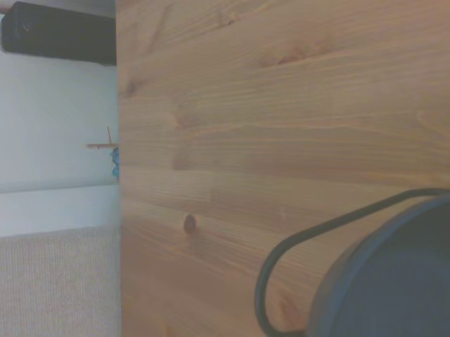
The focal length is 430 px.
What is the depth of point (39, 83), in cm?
183.0
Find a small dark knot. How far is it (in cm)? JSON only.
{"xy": [188, 223], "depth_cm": 47.1}
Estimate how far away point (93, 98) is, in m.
1.956
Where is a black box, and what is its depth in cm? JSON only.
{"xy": [60, 34], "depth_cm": 165.7}
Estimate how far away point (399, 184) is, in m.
0.275
